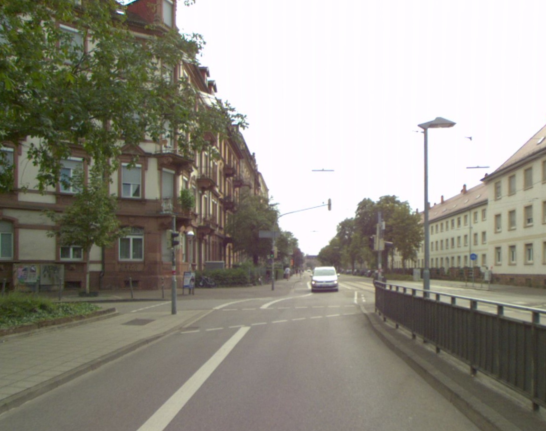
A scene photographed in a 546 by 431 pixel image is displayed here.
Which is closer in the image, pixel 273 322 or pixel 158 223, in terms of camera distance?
pixel 273 322

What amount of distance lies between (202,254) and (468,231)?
42163 millimetres

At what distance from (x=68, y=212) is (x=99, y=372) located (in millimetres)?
14938

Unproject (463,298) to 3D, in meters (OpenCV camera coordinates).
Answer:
(10.05, 4.40, 21.73)

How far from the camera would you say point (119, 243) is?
26.1 m

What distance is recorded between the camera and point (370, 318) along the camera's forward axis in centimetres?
1252

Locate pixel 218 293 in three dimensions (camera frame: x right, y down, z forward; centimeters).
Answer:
(-325, 482, 2627)

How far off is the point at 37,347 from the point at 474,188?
238ft

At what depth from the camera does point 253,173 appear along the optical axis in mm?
70632

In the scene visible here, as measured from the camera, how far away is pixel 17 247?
921 inches

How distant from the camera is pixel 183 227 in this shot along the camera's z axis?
1125 inches

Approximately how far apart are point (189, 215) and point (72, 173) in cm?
681

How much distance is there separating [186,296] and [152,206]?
252 inches

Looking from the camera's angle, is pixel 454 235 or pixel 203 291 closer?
pixel 203 291

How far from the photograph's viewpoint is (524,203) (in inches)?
1336

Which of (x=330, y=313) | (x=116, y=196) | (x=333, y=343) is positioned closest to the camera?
(x=333, y=343)

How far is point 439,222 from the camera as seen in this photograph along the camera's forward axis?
73802 millimetres

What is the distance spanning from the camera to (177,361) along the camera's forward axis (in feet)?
26.1

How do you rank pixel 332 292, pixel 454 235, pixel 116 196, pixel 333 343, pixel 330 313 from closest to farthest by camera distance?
pixel 333 343 < pixel 330 313 < pixel 116 196 < pixel 332 292 < pixel 454 235

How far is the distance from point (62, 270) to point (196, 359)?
1863cm

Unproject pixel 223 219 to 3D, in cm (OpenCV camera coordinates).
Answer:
(-487, 59, 4489)

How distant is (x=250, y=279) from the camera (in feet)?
109

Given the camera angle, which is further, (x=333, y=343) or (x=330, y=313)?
(x=330, y=313)
